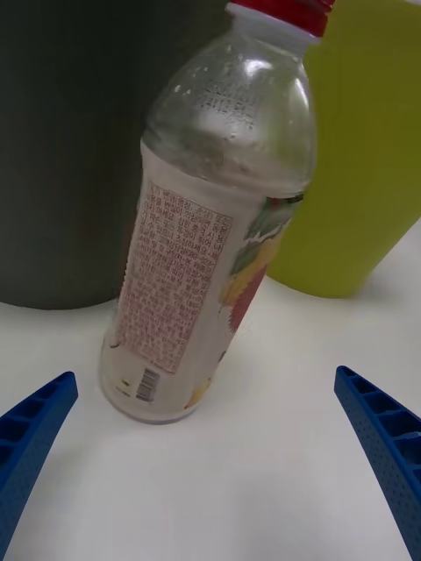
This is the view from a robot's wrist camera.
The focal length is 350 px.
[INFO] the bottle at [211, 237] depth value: 12.2 centimeters
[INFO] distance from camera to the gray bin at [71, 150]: 16.1 centimeters
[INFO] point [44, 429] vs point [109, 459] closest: Point [44, 429]
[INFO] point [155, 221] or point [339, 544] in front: Point [155, 221]
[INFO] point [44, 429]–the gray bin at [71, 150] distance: 12.1 centimeters
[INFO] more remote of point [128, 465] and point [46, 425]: Point [128, 465]
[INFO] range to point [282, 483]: 18.1 centimeters
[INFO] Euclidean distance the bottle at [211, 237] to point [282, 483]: 14.1 centimeters
